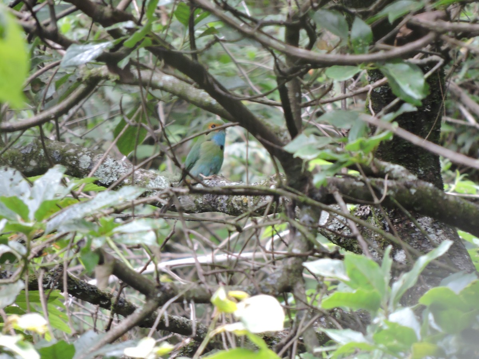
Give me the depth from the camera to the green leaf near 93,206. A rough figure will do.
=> 97 cm
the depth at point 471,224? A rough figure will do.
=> 109 cm
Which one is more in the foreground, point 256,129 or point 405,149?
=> point 256,129
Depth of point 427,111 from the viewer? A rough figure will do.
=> 132 cm
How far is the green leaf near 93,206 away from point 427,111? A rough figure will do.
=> 73 cm
